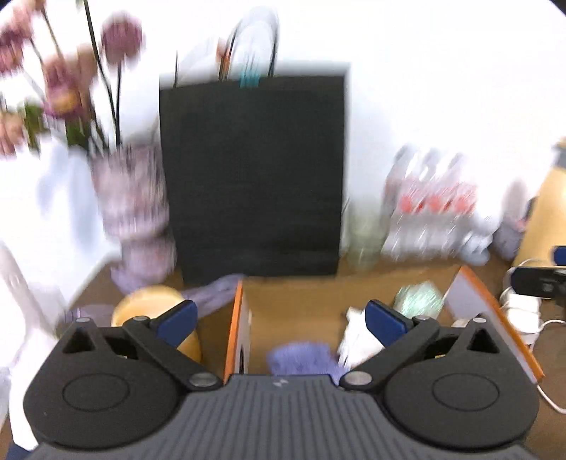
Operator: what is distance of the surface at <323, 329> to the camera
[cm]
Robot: 34.0 centimeters or so.
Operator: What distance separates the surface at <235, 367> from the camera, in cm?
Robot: Its depth is about 22.9 centimeters.
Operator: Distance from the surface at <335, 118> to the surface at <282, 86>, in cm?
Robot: About 7.7 centimeters, straight-line.
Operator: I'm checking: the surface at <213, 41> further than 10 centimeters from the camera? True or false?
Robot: true
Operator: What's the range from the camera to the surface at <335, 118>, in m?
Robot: Estimated at 0.299 meters.
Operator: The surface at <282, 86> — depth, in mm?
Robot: The surface at <282, 86> sits about 289 millimeters away.
